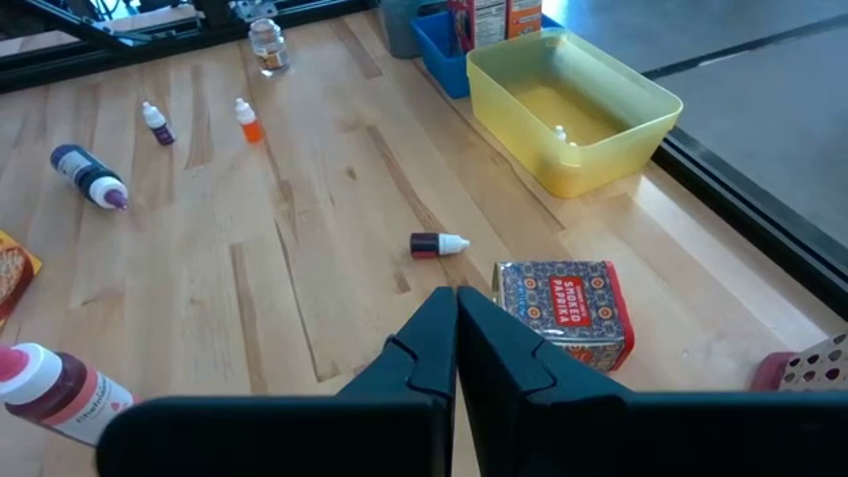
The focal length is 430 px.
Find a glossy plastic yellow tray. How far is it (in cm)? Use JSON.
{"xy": [549, 84], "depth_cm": 50.4}
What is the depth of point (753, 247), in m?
0.351
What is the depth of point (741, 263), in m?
0.342
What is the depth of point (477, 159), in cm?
43.9
